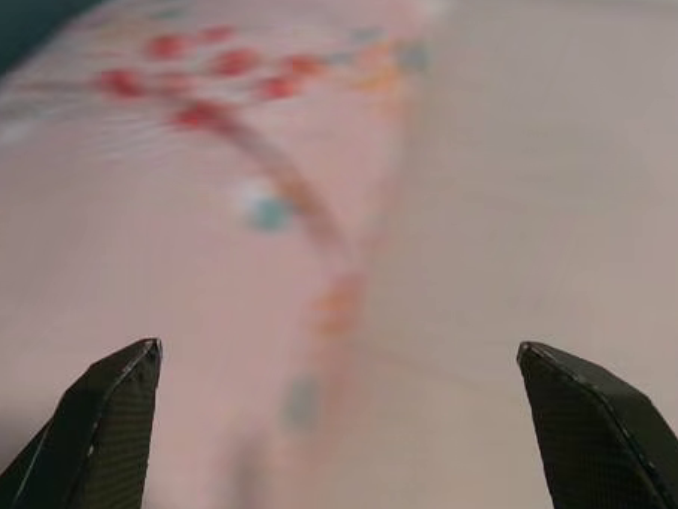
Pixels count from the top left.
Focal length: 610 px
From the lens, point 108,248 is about 0.342m away.
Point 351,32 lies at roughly 0.540m from the camera.
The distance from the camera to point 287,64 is 0.483m.
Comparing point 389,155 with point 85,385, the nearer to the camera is point 85,385.
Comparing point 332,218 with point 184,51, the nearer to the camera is point 332,218.
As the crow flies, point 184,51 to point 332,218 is 0.191m.
